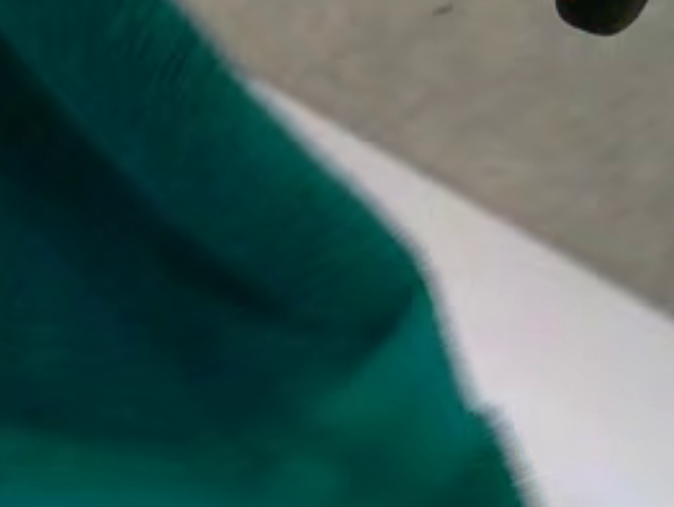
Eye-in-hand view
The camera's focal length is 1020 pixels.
From the viewpoint of this photo, the point at (x=628, y=153) is fifty-nine centimetres away.
The distance between the lens and the point at (x=654, y=50) is fifty-eight centimetres.
In camera coordinates, the point at (x=608, y=292) has a depth of fifty-nine centimetres.
As the crow flies, the point at (x=299, y=99) to the point at (x=595, y=114) is twenty-three centimetres.
From the camera's viewpoint, the farther of the point at (x=595, y=114) and the point at (x=374, y=86) is the point at (x=374, y=86).
The range from the camera to the point at (x=369, y=52) is seventy centimetres.
A straight line from the point at (x=654, y=50) to the point at (x=608, y=292) would be thirteen centimetres long.
The point at (x=369, y=52) and the point at (x=374, y=86) are two centimetres apart.
